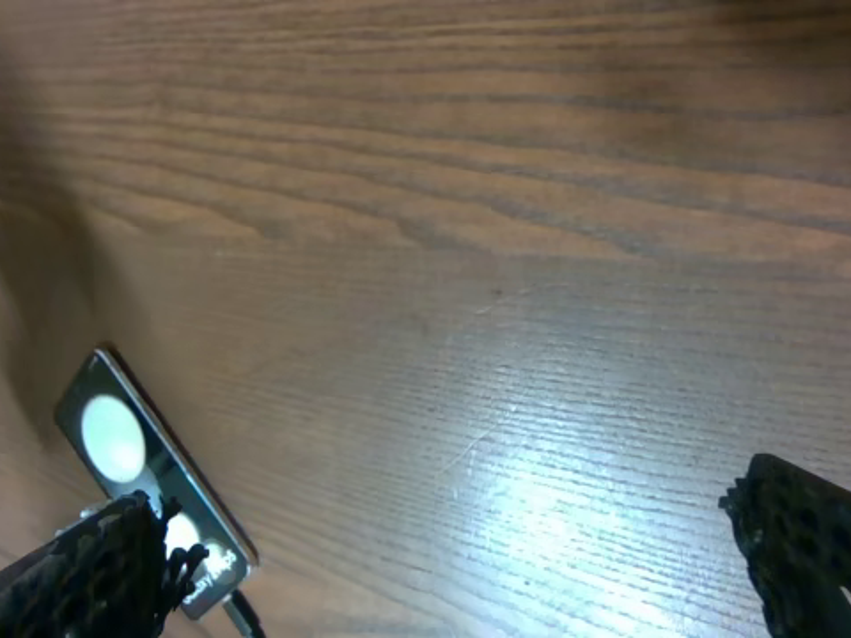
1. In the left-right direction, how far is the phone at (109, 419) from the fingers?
196 millimetres to the left.
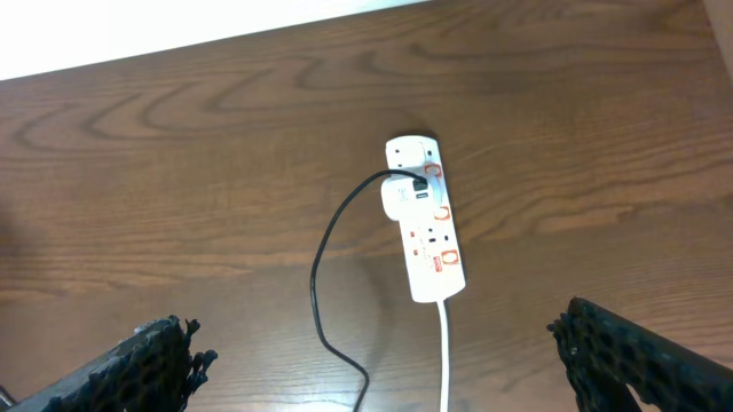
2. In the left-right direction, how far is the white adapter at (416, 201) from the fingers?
59 millimetres to the right.
